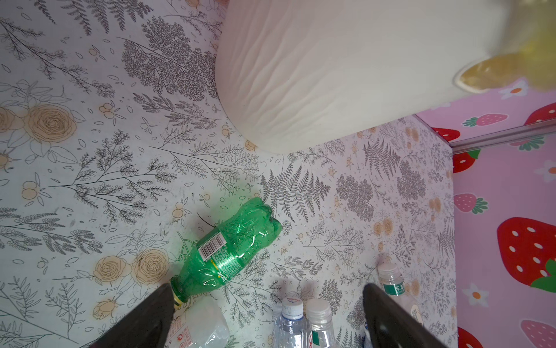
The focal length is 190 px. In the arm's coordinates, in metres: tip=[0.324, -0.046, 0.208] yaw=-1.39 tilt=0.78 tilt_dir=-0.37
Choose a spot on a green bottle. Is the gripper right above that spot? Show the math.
Green bottle: pixel (224, 250)
Going straight down, the gripper lands at: (207, 252)
Offset right in the image: about 0.018 m
Offset up in the image: about 0.001 m
Image right, in the arm's axes = (cos(yaw), sin(yaw)) = (cos(-1.39), sin(-1.39)) = (0.180, -0.984)
Image up, in the arm's axes = (-sin(yaw), cos(yaw)) = (0.984, 0.180)
Move = offset right * image right + offset up * image up = 0.018 * (0.180, -0.984) + 0.001 * (0.984, 0.180) = (0.004, -0.018) m
Goal = tip + move = (0.324, -0.046) + (0.004, -0.018) = (0.328, -0.064) m
Length of the move = sqrt(0.004^2 + (-0.018)^2) = 0.018 m
Lined up (within 0.02 m)? 0.018 < 0.02, so yes
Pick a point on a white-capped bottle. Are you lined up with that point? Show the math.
White-capped bottle: pixel (389, 271)
Going straight down, the gripper lands at: (207, 252)
Offset right in the image: about 0.384 m
Offset up in the image: about -0.066 m
Image right, in the arm's axes = (cos(yaw), sin(yaw)) = (cos(-1.39), sin(-1.39)) = (0.180, -0.984)
Image up, in the arm's axes = (-sin(yaw), cos(yaw)) = (0.984, 0.180)
Move = offset right * image right + offset up * image up = 0.384 * (0.180, -0.984) + (-0.066) * (0.984, 0.180) = (0.004, -0.390) m
Goal = tip + move = (0.324, -0.046) + (0.004, -0.390) = (0.328, -0.436) m
Length of the move = sqrt(0.004^2 + (-0.390)^2) = 0.390 m
Lined up (within 0.02 m)? 0.390 >= 0.02, so no
